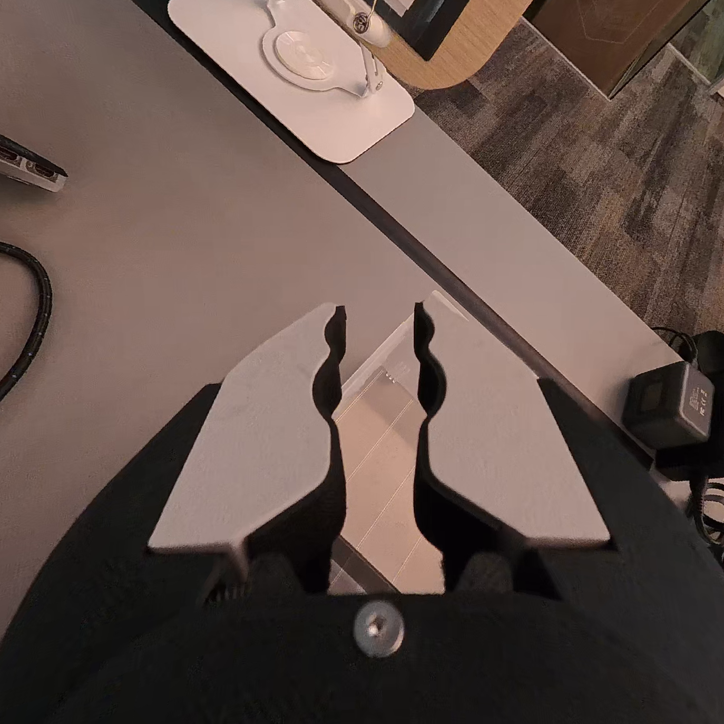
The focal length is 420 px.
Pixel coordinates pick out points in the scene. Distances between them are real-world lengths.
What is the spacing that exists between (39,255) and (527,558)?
345 millimetres

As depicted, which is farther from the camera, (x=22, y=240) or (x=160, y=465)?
(x=22, y=240)

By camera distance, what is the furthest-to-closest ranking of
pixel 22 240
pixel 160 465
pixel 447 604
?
pixel 22 240, pixel 160 465, pixel 447 604

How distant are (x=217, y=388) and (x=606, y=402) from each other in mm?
444

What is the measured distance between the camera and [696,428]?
14.85 inches

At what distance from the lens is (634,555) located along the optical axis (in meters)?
0.061

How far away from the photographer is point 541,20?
2.062 m

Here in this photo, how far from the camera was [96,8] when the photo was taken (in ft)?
1.193

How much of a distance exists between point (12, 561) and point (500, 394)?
0.280 metres

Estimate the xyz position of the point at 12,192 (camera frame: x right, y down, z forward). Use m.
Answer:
(-0.238, -0.117, 0.297)

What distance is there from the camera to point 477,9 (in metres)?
0.252

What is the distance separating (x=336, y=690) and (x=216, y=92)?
0.455 m

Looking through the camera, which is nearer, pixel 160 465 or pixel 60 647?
pixel 60 647

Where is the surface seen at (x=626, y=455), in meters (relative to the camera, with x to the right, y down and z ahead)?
(0.048, 0.017, 0.076)

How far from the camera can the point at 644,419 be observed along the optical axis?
407 mm

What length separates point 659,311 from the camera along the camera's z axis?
1.680 meters

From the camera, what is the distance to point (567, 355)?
43.4cm

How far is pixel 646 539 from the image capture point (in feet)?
0.207

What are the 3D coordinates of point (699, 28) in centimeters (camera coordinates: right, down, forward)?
(272.6, -269.6, 308.4)

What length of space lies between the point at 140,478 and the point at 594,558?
2.90 inches

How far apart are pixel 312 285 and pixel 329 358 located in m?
0.261

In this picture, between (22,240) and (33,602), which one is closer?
(33,602)

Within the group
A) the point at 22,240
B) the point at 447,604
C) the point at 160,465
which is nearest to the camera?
the point at 447,604
